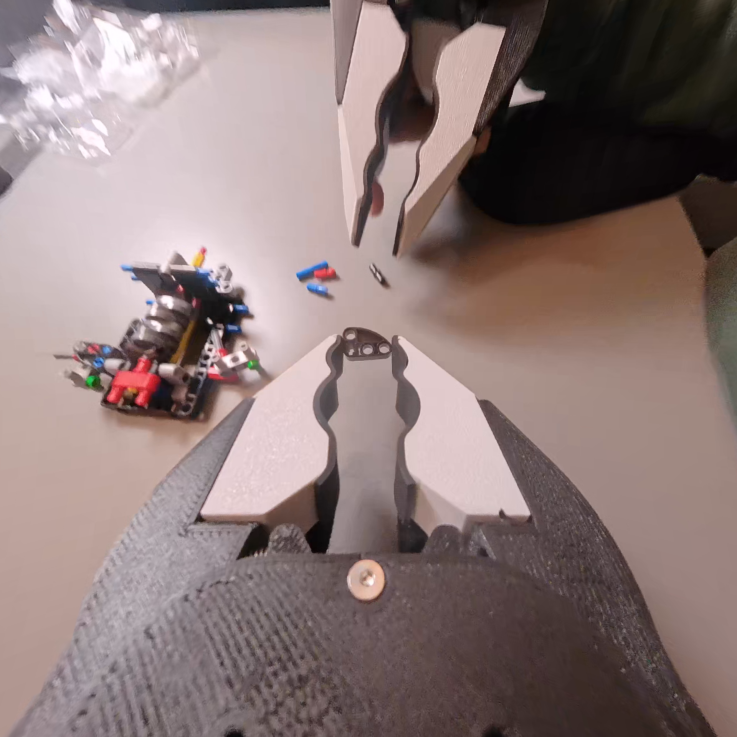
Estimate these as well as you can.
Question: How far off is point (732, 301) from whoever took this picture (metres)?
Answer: About 0.187 m.

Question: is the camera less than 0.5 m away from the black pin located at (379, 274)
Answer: Yes.

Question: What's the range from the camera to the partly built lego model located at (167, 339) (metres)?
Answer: About 0.176 m.

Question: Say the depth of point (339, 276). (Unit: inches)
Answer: About 8.7 in.

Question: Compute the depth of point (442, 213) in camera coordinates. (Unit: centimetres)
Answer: About 24.3 cm.

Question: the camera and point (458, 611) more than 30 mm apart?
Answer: Yes.

